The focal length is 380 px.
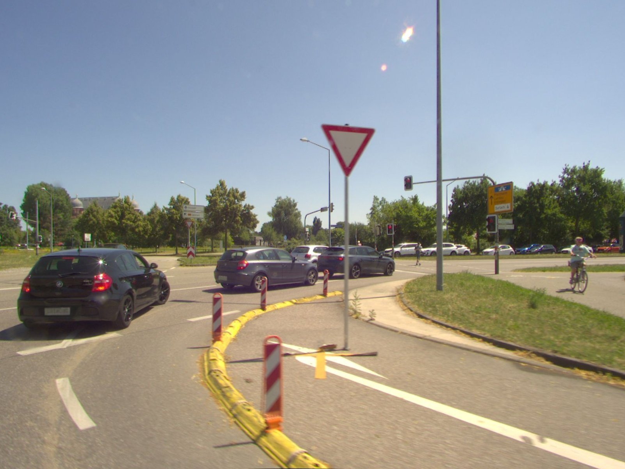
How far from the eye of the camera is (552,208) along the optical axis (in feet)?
194

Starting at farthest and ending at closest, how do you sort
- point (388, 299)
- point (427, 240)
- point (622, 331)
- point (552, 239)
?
point (552, 239) → point (427, 240) → point (388, 299) → point (622, 331)

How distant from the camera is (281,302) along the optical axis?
1027cm

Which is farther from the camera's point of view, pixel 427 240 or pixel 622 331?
pixel 427 240

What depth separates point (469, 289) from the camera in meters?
12.7

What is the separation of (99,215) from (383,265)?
6642 cm

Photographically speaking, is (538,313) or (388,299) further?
(388,299)

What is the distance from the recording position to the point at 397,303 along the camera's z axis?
10079 mm

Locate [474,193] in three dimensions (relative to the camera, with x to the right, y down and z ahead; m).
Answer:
(22.30, -5.44, 54.43)

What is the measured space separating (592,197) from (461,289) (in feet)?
197

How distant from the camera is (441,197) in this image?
12057 millimetres

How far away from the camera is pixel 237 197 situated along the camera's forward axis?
173ft

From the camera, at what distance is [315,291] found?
12.3 metres

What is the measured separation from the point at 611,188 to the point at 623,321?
6581 cm

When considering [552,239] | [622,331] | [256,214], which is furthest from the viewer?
[552,239]

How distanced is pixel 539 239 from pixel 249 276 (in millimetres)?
68385

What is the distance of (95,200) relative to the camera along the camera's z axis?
2786 inches

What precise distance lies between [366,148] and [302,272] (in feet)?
27.8

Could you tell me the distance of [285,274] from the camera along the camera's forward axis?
13.2 m

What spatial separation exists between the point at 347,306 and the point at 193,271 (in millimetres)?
12836

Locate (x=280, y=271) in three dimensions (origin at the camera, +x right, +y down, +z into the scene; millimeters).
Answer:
(-1088, 1188, 12868)

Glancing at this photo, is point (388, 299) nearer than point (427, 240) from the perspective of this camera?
Yes

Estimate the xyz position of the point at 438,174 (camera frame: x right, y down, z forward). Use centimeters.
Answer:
(387, -177, 1209)
